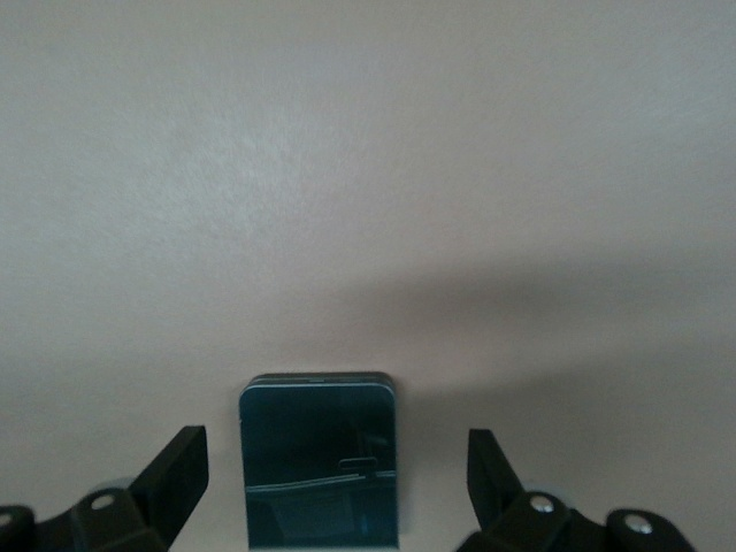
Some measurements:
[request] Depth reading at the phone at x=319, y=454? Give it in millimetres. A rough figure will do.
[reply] 205mm
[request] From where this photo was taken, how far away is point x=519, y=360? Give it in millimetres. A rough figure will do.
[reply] 215mm
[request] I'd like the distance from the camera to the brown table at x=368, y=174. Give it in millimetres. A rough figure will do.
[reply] 209mm
